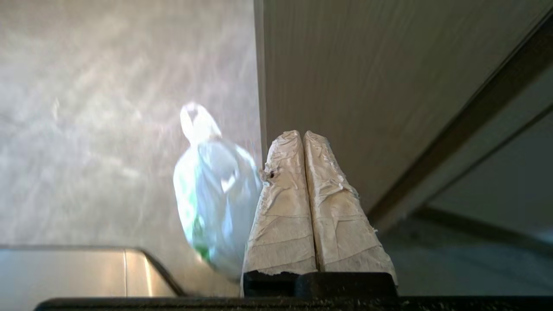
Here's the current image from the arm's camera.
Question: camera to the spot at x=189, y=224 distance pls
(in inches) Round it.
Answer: 25 in

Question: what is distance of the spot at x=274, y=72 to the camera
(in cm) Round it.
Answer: 28 cm

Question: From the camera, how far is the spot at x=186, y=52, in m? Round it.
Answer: 1.09 m

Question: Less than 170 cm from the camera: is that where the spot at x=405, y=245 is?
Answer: yes

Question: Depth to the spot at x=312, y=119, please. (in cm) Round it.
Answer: 33 cm

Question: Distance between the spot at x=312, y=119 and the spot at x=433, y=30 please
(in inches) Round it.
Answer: 6 in

